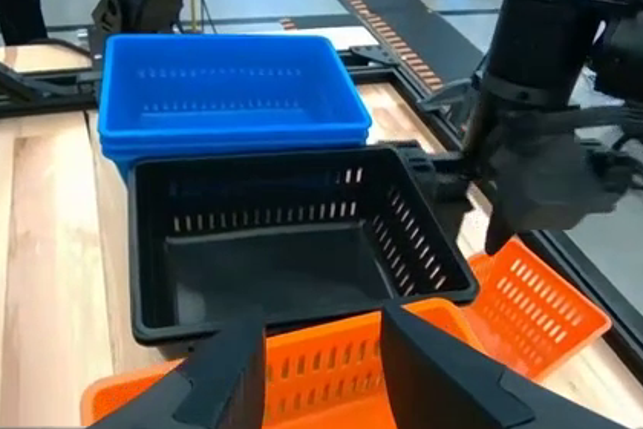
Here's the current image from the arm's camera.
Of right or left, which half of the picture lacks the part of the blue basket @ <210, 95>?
right
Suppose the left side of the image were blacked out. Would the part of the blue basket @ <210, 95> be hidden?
yes
